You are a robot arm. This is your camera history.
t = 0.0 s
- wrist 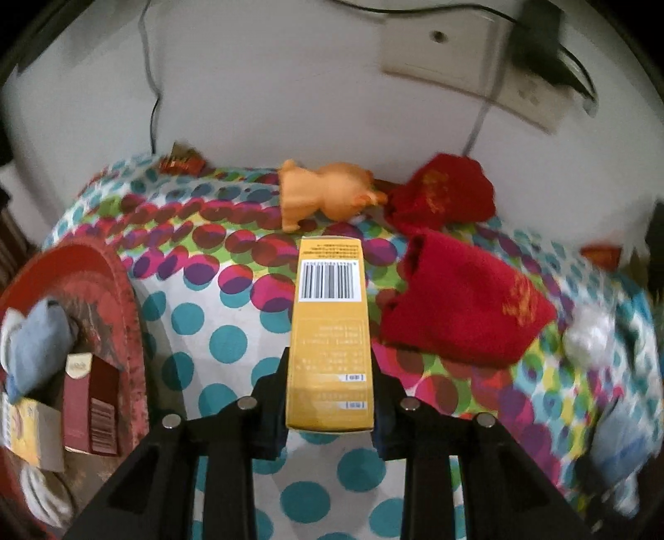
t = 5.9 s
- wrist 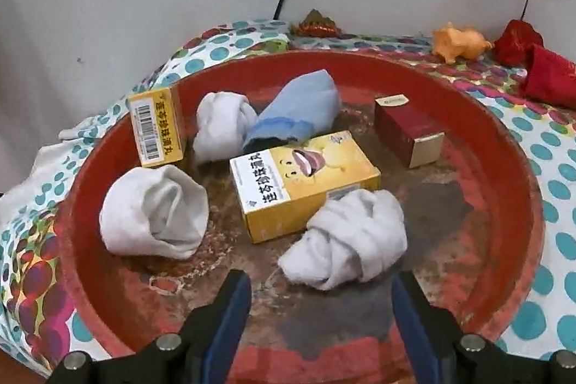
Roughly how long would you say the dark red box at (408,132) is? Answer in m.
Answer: 0.071
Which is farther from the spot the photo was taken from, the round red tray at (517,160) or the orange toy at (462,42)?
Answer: orange toy
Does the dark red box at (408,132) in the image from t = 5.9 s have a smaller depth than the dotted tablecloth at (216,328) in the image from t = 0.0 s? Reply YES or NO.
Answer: NO
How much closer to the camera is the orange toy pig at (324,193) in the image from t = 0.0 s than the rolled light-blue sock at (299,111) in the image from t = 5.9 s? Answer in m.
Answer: 0.066
